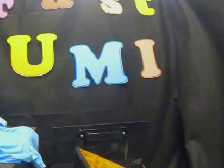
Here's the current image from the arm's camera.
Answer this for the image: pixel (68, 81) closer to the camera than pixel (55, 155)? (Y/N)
N
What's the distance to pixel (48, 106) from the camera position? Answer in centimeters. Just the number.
105
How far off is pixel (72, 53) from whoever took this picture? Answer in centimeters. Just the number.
110
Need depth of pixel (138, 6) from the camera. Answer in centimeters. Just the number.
129
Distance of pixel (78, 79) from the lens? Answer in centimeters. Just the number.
110
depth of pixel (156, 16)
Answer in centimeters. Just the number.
132
